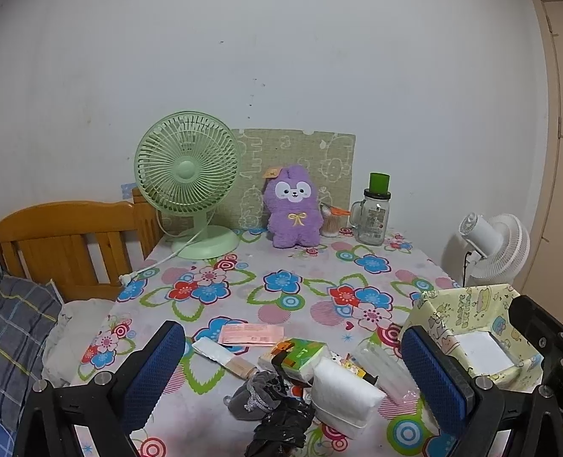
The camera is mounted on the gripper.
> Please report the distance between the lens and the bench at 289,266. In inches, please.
About 21.8 in
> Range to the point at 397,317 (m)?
About 0.390 m
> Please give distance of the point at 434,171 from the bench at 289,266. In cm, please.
About 60.9 cm
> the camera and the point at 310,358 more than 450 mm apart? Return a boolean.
False
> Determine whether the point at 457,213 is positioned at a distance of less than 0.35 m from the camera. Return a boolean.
False
